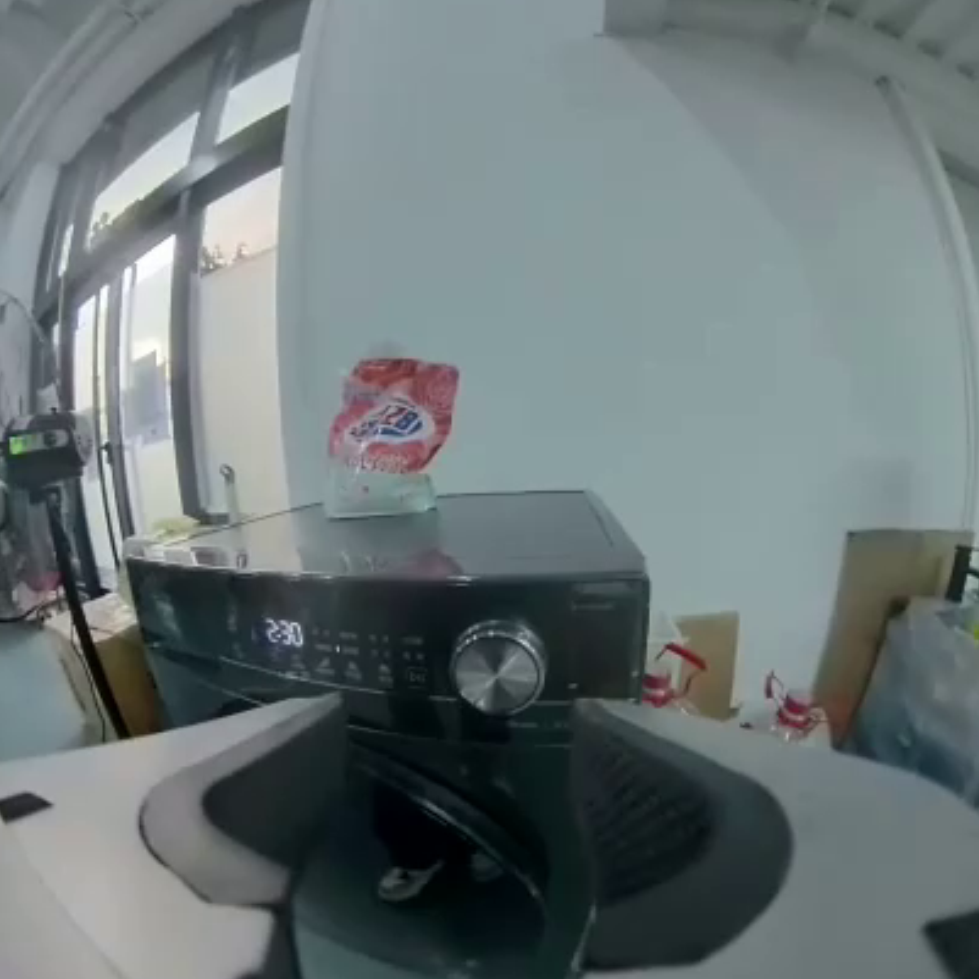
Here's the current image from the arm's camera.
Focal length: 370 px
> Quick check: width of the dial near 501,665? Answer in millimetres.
65 millimetres
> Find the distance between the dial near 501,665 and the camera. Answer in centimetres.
23.7 centimetres
